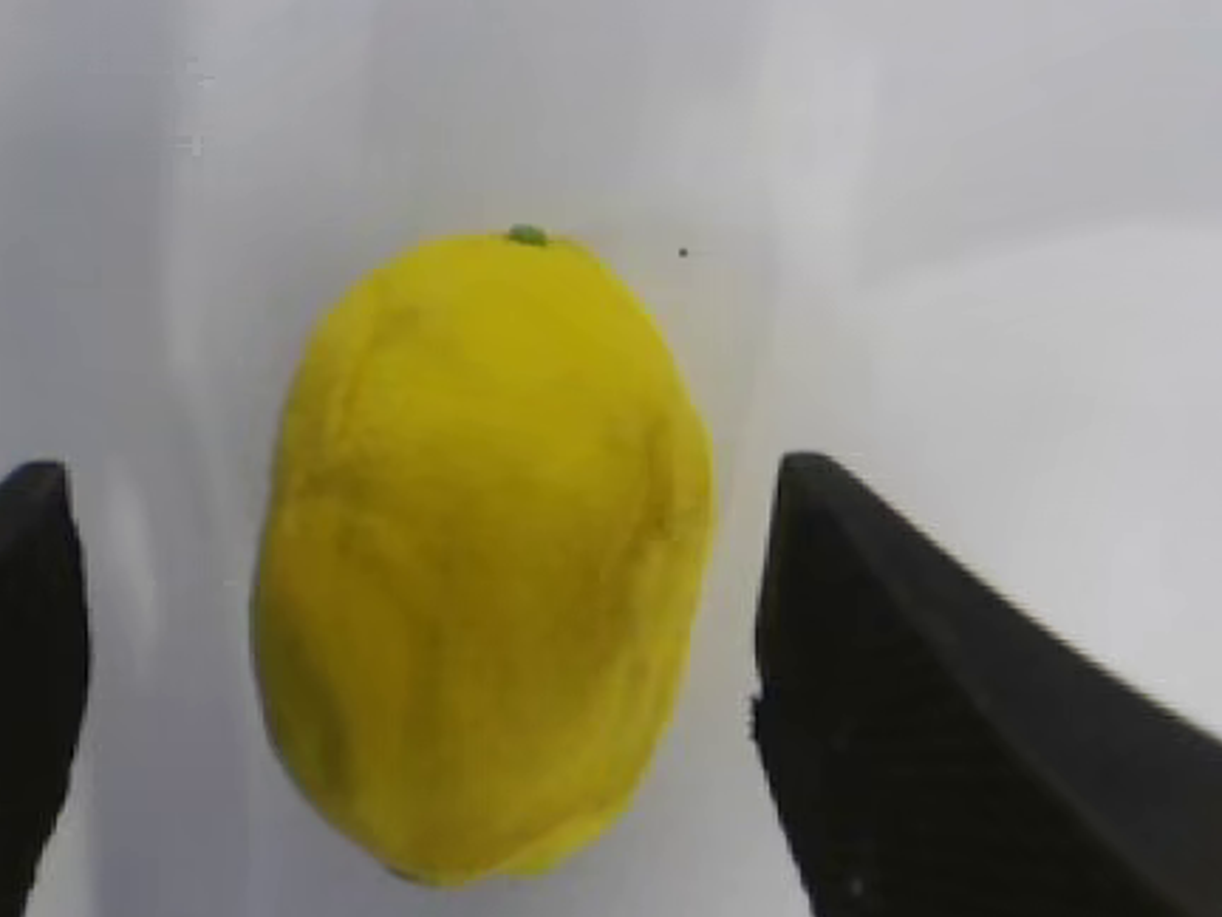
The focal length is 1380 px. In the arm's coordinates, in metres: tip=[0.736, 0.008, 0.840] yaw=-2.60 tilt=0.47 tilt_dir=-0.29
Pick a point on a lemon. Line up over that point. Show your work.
Lemon: pixel (479, 547)
Spot straight below the gripper: (438, 527)
Gap right in the picture ≈ 0.004 m
Gap up in the picture ≈ -0.001 m
Picture right, in the arm's axes = (cos(yaw), sin(yaw)) = (cos(-2.60), sin(-2.60)) = (-0.857, -0.516)
Picture up, in the arm's axes = (-sin(yaw), cos(yaw)) = (0.516, -0.857)
Move = gap right × picture right + gap up × picture up = 0.004 × (-0.857, -0.516) + (-0.001) × (0.516, -0.857) = (-0.004, -0.001) m
Goal = tip + move = (0.736, 0.008) + (-0.004, -0.001) = (0.732, 0.007) m
Length of the move = √((-0.004)² + (-0.001)²) = 0.004 m
Lined up to begin with (within 0.02 m)? 0.004 < 0.02, so yes
